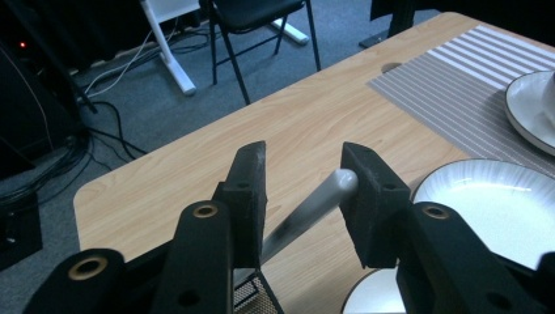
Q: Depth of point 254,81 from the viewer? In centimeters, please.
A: Point 254,81 is at a depth of 152.6 cm.
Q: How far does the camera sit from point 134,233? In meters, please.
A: Relative to the camera, point 134,233 sits at a depth of 0.355 m.
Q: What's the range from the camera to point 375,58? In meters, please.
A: The distance between the lens and point 375,58 is 0.535 m.
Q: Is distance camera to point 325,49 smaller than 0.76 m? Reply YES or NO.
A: NO.
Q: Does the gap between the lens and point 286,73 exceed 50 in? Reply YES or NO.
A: YES.
